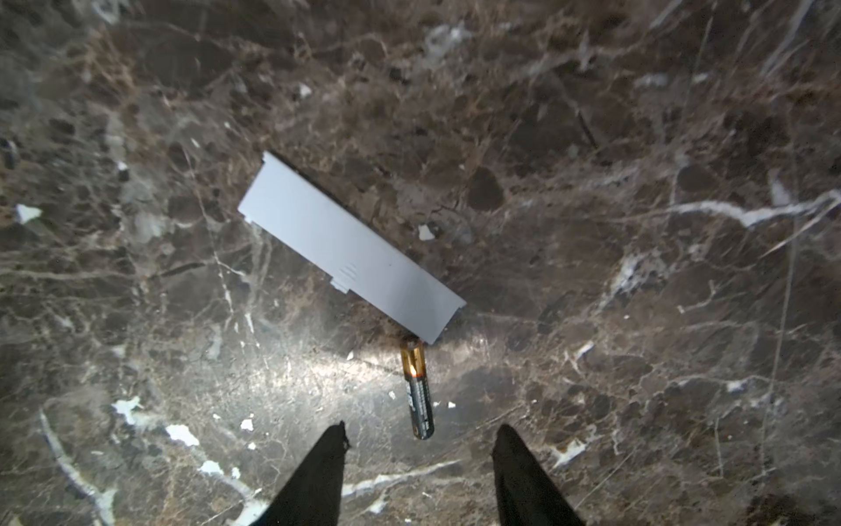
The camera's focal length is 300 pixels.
- the gold-tipped battery near column 410, row 346 L-R distance from jaws: Left by 0.4cm.
- the gold-tipped battery near column 410, row 346 approach depth from the gripper tips: 4.2cm.
